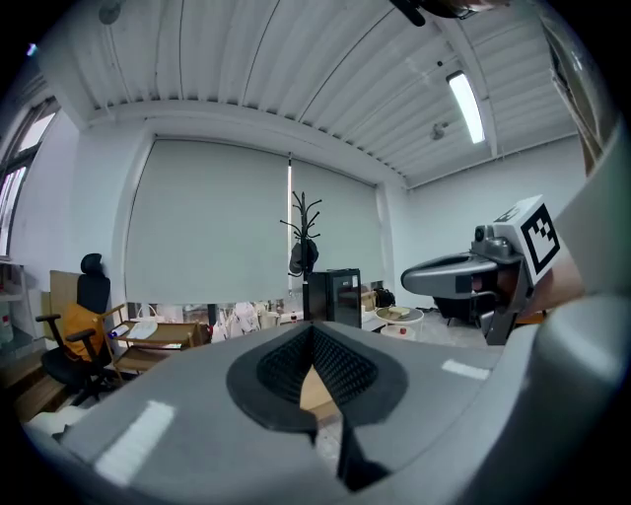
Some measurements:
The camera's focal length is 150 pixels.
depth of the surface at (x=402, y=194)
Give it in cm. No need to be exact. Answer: 296 cm
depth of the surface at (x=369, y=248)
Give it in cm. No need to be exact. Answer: 245 cm
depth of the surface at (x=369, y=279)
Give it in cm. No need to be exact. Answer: 237 cm
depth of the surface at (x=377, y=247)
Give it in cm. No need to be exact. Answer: 256 cm
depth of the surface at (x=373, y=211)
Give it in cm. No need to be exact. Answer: 263 cm
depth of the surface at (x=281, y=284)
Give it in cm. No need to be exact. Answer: 165 cm
